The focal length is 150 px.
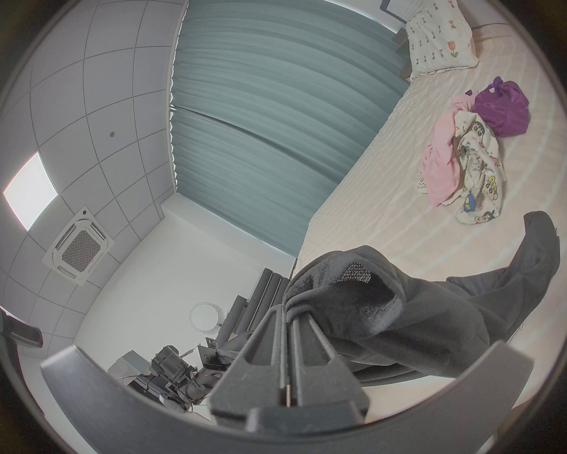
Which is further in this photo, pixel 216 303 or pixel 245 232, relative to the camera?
pixel 245 232

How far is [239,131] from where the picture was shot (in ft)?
5.269

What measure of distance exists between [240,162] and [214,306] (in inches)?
90.31

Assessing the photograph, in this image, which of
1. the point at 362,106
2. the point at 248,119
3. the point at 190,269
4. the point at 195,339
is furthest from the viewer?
the point at 190,269

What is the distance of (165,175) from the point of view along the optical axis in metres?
2.287

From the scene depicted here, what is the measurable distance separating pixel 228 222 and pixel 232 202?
55.2 centimetres

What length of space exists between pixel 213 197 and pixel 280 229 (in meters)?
1.339

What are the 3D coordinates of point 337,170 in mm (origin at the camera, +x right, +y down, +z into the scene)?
(608, -633, 1609)

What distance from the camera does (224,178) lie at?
2189 mm

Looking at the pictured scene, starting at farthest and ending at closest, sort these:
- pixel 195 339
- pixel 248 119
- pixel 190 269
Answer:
1. pixel 190 269
2. pixel 195 339
3. pixel 248 119

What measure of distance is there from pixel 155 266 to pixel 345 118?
352.5cm

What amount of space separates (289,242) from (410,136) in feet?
7.797

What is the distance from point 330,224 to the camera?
1078 mm

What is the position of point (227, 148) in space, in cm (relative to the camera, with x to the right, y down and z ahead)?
(-73.6, -104.0, 182.8)

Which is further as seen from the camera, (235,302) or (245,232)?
(245,232)

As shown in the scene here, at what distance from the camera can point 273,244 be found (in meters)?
2.934

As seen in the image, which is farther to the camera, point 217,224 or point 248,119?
point 217,224

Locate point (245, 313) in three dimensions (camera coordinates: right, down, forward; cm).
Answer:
(-56.7, 130.7, 211.9)

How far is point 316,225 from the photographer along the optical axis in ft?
4.621

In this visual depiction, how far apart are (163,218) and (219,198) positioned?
5.000 ft

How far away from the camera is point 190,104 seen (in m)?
1.475

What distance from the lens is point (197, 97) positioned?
4.564 feet

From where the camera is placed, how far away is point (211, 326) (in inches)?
81.48
